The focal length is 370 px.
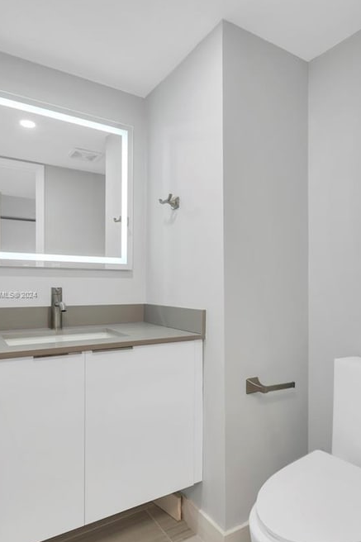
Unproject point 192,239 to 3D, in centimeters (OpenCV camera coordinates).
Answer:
(6, -14, 178)

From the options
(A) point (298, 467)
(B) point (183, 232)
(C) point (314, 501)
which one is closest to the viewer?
(C) point (314, 501)

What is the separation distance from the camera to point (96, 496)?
1.43 metres

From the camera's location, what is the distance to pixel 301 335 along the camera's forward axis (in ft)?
5.95

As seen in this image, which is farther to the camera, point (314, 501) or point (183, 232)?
point (183, 232)

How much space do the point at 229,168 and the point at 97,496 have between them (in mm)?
1432

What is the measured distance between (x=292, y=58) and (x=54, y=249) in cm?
152

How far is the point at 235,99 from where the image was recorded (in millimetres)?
1632

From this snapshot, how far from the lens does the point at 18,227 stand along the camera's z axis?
191cm

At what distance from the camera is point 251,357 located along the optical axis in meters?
1.62

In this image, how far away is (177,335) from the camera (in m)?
1.66

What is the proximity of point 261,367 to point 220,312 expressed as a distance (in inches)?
13.2

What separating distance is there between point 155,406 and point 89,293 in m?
0.77

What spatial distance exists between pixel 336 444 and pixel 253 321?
598mm

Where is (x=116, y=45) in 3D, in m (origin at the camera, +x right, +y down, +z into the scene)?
(-0.29, -1.04, 1.82)

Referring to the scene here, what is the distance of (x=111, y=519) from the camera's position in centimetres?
177

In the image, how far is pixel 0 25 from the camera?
5.58 ft

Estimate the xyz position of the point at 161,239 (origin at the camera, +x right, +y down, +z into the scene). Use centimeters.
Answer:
(-10, -17, 206)

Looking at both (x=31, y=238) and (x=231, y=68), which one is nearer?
(x=231, y=68)

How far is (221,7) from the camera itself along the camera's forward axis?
1.57 metres

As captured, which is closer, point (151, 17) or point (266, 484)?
point (266, 484)

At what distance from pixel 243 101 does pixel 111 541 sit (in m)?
2.03

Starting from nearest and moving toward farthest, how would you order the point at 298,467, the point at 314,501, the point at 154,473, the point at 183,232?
1. the point at 314,501
2. the point at 298,467
3. the point at 154,473
4. the point at 183,232
